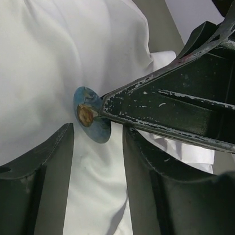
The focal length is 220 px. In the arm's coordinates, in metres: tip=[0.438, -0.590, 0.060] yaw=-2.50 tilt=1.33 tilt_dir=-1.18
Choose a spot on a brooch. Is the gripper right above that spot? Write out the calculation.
Brooch: pixel (91, 113)
Where the gripper would land: (96, 128)
Offset right in the picture ≈ -0.006 m
Offset up in the picture ≈ 0.009 m
Picture right, in the arm's axes = (cos(yaw), sin(yaw)) = (cos(-2.50), sin(-2.50)) = (-0.801, -0.598)
Picture up, in the arm's axes = (-sin(yaw), cos(yaw)) = (0.598, -0.801)
Move = offset right × picture right + offset up × picture up = -0.006 × (-0.801, -0.598) + 0.009 × (0.598, -0.801) = (0.010, -0.004) m
Goal = tip + move = (0.438, -0.590) + (0.010, -0.004) = (0.448, -0.594) m
Distance to move = √(0.010² + (-0.004)²) = 0.011 m
Lined up (within 0.02 m)? 0.011 < 0.02, so yes
